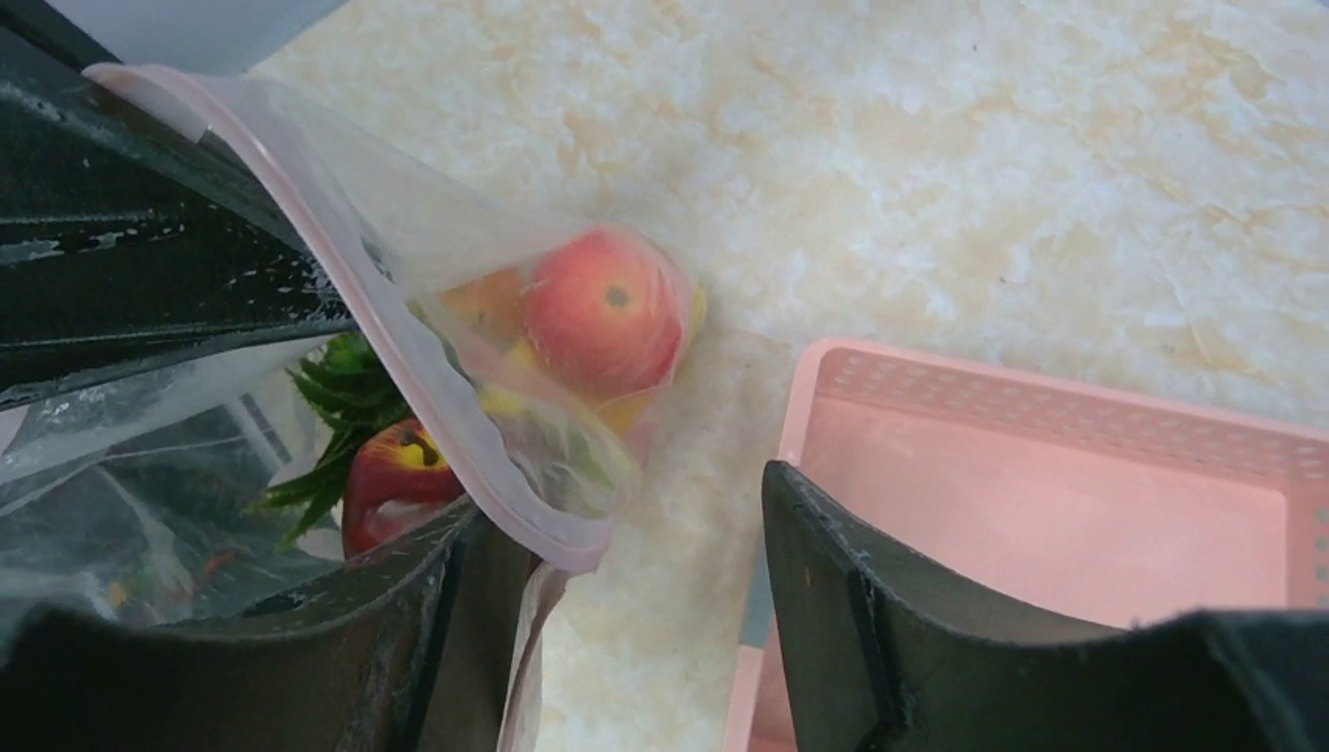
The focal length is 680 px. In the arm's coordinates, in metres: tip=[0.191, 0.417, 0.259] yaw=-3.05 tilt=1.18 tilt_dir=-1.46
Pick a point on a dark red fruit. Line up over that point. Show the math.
Dark red fruit: at (392, 469)
Spot straight below the gripper: (674, 550)
Gap right in the picture ≈ -0.081 m
Gap up in the picture ≈ 0.011 m
Picture right, in the arm's axes = (cos(yaw), sin(yaw)) = (cos(-3.05), sin(-3.05)) = (-0.996, -0.091)
Picture up, in the arm's axes = (-sin(yaw), cos(yaw)) = (0.091, -0.996)
Move = gap right × picture right + gap up × picture up = -0.081 × (-0.996, -0.091) + 0.011 × (0.091, -0.996) = (0.082, -0.004) m
New position = tip + move = (0.191, 0.417) + (0.082, -0.004) = (0.273, 0.413) m
Length of the move = √(0.082² + (-0.004)²) = 0.082 m
Already lined up (within 0.02 m)? 0.082 ≥ 0.02, so no
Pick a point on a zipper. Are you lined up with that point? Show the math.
Zipper: at (400, 354)
Spot straight below the gripper: (674, 550)
Gap right in the picture ≈ -0.039 m
Gap up in the picture ≈ 0.013 m
Picture right, in the arm's axes = (cos(yaw), sin(yaw)) = (cos(-3.05), sin(-3.05)) = (-0.996, -0.091)
Picture up, in the arm's axes = (-sin(yaw), cos(yaw)) = (0.091, -0.996)
Move = gap right × picture right + gap up × picture up = -0.039 × (-0.996, -0.091) + 0.013 × (0.091, -0.996) = (0.040, -0.009) m
New position = tip + move = (0.191, 0.417) + (0.040, -0.009) = (0.231, 0.408) m
Length of the move = √(0.040² + (-0.009)²) = 0.041 m
Lined up (within 0.02 m)? 0.041 ≥ 0.02, so no
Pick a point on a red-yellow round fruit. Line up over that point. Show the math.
Red-yellow round fruit: at (604, 325)
Spot straight below the gripper: (674, 550)
Gap right in the picture ≈ -0.025 m
Gap up in the picture ≈ 0.081 m
Picture right, in the arm's axes = (cos(yaw), sin(yaw)) = (cos(-3.05), sin(-3.05)) = (-0.996, -0.091)
Picture up, in the arm's axes = (-sin(yaw), cos(yaw)) = (0.091, -0.996)
Move = gap right × picture right + gap up × picture up = -0.025 × (-0.996, -0.091) + 0.081 × (0.091, -0.996) = (0.032, -0.078) m
New position = tip + move = (0.191, 0.417) + (0.032, -0.078) = (0.223, 0.339) m
Length of the move = √(0.032² + (-0.078)²) = 0.084 m
Already lined up (within 0.02 m)? 0.084 ≥ 0.02, so no
